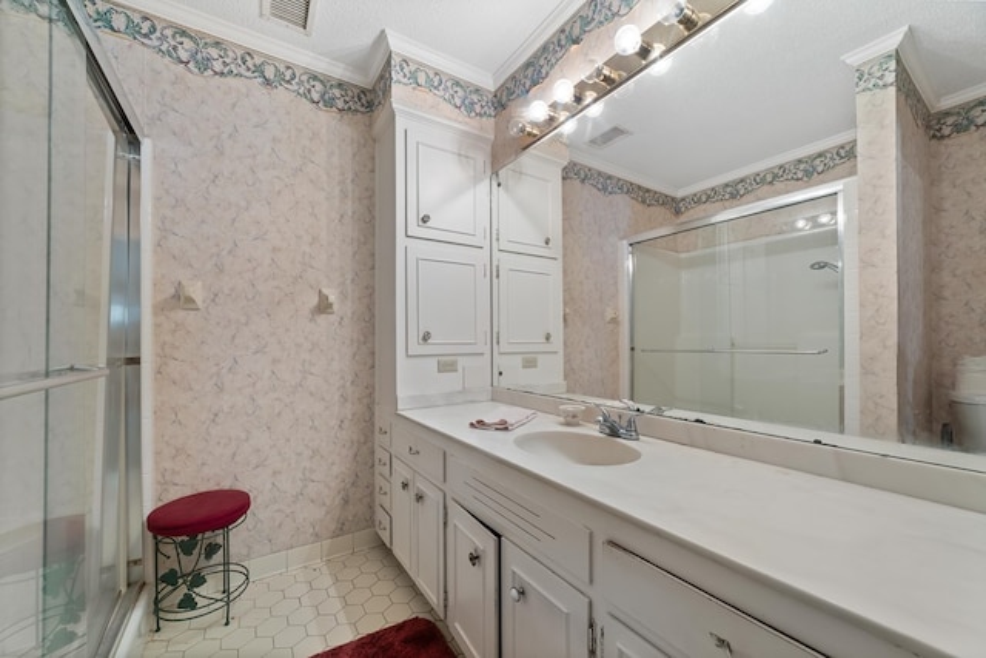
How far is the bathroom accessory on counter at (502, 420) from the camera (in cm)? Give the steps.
Edge pixels: (471, 420), (530, 421)
True size ≈ 23.7 cm
Size in the image = √((530 - 471)² + (421 - 420)²) = 59 px
Focal length ≈ 390 px
Distance from the camera = focal length · true size / size in the image = 390 · 23.7 / 59 = 156.7 cm
